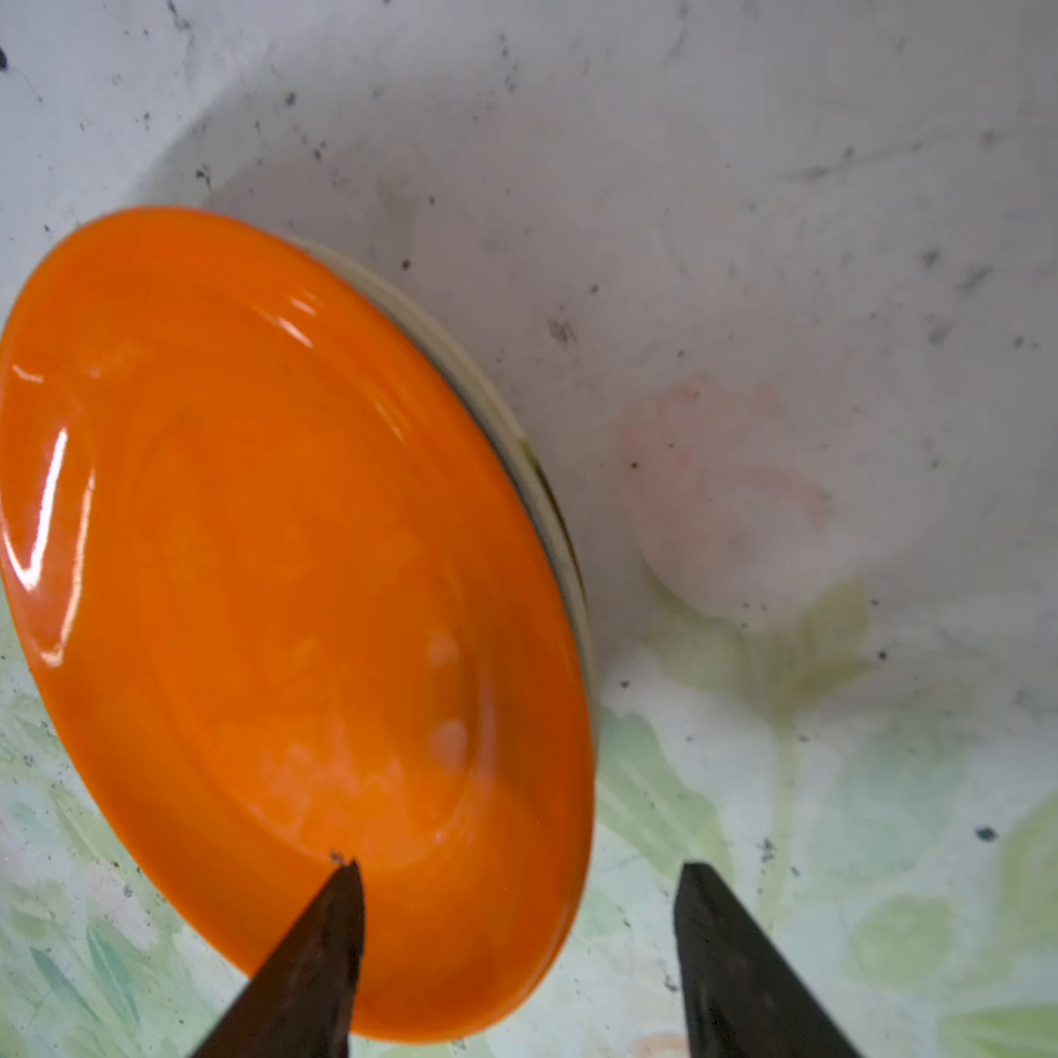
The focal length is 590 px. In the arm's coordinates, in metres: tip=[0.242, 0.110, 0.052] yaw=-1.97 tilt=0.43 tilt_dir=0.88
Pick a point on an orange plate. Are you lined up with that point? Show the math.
Orange plate: at (279, 596)
Where the gripper would land: (524, 877)
Error right in the picture: about -0.069 m
Error up in the picture: about 0.027 m
Picture right, in the arm's axes = (cos(yaw), sin(yaw)) = (cos(-1.97), sin(-1.97)) = (-0.389, -0.921)
Picture up, in the arm's axes = (-sin(yaw), cos(yaw)) = (0.921, -0.389)
Move = error right * picture right + error up * picture up = -0.069 * (-0.389, -0.921) + 0.027 * (0.921, -0.389) = (0.052, 0.053) m
New position = tip + move = (0.242, 0.110) + (0.052, 0.053) = (0.294, 0.163) m
Distance to move = sqrt(0.052^2 + 0.053^2) = 0.074 m
Lined up (within 0.02 m)? 0.074 >= 0.02, so no
